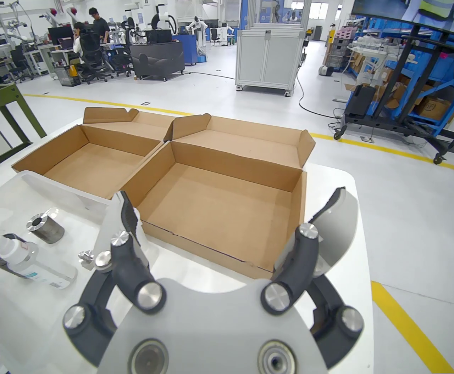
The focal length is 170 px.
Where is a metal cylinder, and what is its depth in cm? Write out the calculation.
Location: (45, 228)
Edges: (37, 237), (53, 220)
Size in the image = √((53 - 37)² + (237 - 220)²) = 23 px
Actual size ≈ 3.9 cm
Distance = focal length · actual size / size in the image = 170 · 3.9 / 23 = 28.8 cm
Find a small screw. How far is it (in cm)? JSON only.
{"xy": [84, 254], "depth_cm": 24.5}
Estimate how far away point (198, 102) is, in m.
2.411
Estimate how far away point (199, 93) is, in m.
2.684
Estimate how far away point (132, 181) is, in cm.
34.3
